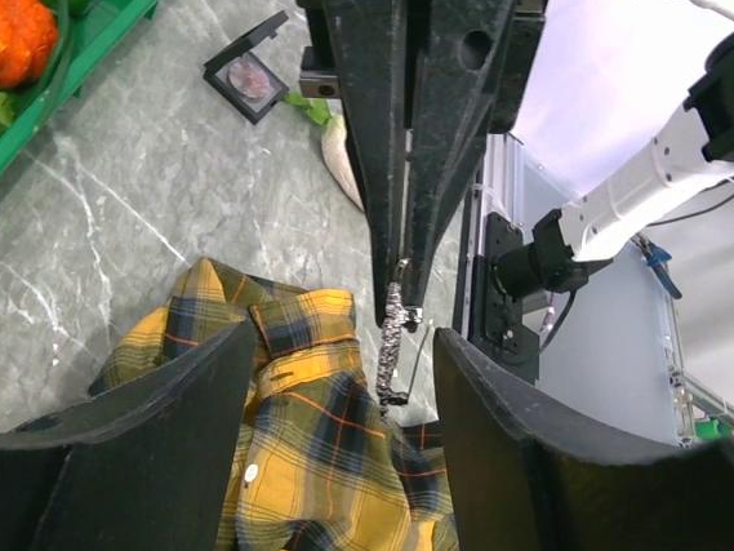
Camera distance of point column 723, row 5?
(1) 27.9 cm (2) 19.9 cm (3) 54.7 cm (4) 39.1 cm
1
Camera distance of point column 279, row 279?
(1) 47.7 cm (2) 97.1 cm
1
Camera distance of point column 302, row 170?
(1) 78.4 cm (2) 37.3 cm (3) 54.1 cm
3
Camera distance of point column 32, row 124?
(1) 64.3 cm (2) 32.5 cm
2
Camera distance of the brooch at column 388, row 341?
(1) 3.5 cm (2) 6.9 cm (3) 13.5 cm
3
Camera distance of point column 259, row 374?
(1) 40.5 cm (2) 124.0 cm (3) 217.0 cm (4) 70.9 cm
1
